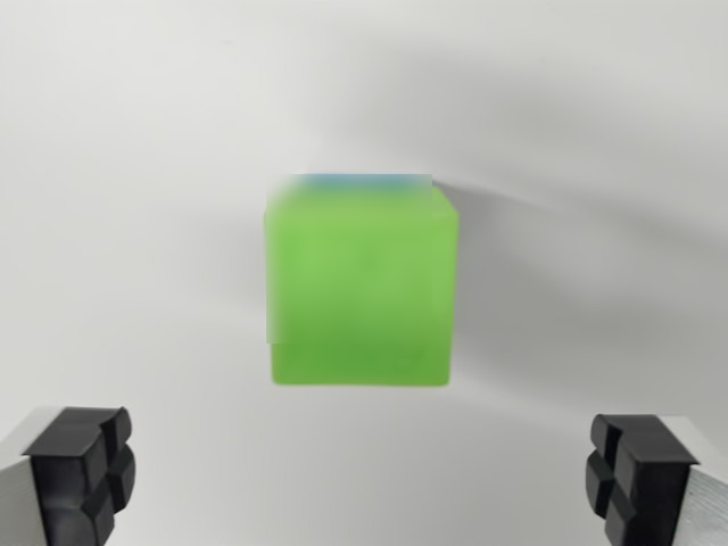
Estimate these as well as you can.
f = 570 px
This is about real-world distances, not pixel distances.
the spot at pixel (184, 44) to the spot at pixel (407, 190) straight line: 11.1 centimeters
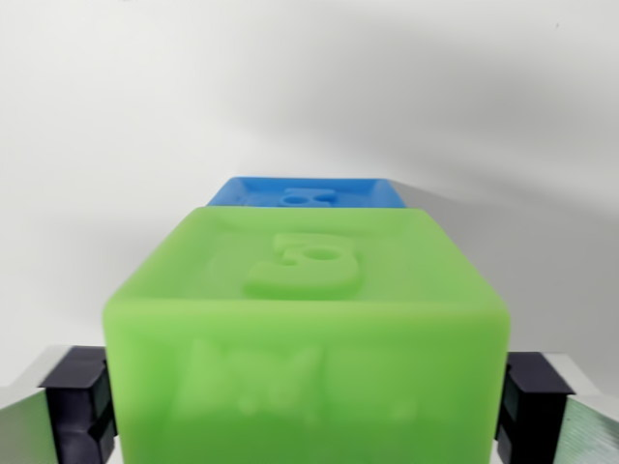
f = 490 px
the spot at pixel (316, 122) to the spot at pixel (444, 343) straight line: 10.5 centimeters
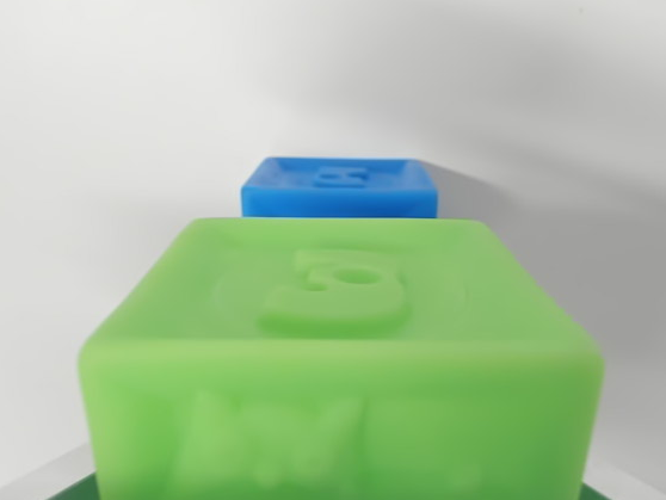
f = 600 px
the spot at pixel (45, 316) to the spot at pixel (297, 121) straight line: 11.9 centimeters
